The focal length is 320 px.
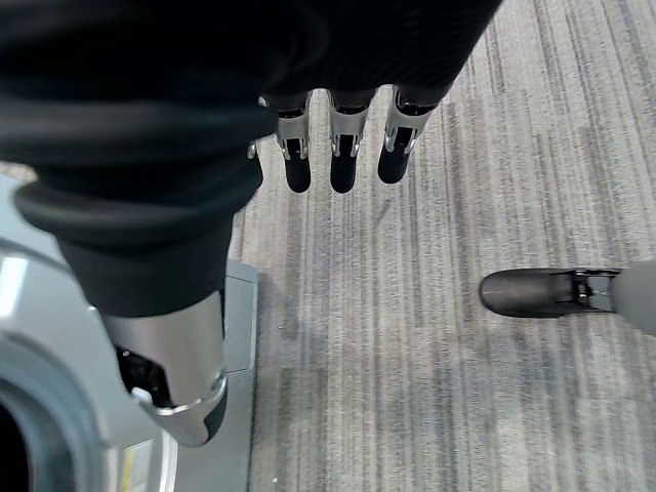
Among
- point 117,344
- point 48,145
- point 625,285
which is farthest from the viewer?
point 625,285

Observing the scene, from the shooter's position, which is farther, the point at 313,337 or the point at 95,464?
the point at 313,337

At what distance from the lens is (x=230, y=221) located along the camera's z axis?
0.070m

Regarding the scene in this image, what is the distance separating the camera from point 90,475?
301 mm

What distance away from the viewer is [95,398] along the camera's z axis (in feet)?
0.989

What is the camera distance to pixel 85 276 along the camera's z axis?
6.3 centimetres

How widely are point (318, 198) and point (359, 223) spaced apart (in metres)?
0.094

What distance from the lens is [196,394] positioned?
8.5cm

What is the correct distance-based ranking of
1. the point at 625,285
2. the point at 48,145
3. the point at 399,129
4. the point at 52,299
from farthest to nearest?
1. the point at 625,285
2. the point at 52,299
3. the point at 399,129
4. the point at 48,145

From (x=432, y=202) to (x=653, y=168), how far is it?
314mm

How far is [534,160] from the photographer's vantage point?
523mm

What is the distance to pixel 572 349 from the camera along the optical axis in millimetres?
451

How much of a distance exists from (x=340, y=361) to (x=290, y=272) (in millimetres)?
175

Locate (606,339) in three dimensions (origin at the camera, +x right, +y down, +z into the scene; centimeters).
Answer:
(40.0, 10.8, 44.0)

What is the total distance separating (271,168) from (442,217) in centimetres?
33.6

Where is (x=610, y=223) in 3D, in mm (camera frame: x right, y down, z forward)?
(433, -53, 471)

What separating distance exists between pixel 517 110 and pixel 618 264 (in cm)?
28.9

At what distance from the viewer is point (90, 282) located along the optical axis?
63 millimetres

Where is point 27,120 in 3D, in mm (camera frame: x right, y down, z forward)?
(-39, -19, 44)

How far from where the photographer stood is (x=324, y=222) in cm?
58.5

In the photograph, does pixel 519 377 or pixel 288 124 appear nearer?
pixel 288 124

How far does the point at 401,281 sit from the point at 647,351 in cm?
32.6
